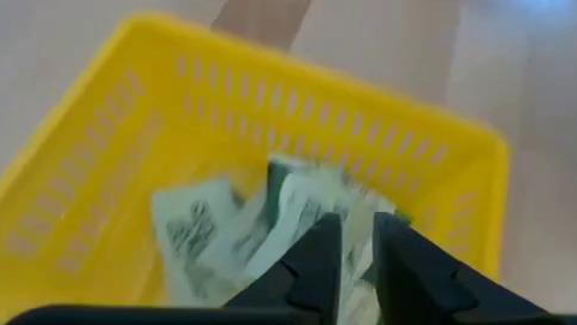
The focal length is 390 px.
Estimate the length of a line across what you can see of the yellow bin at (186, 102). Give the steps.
True size ≈ 16.3 cm
Edge pixels: (0, 177), (486, 129)
Size in pixels = sqrt((486 - 0)^2 + (177 - 129)^2) = 488 px
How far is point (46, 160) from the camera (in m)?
0.125
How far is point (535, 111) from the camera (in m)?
0.225
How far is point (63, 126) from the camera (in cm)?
12.8
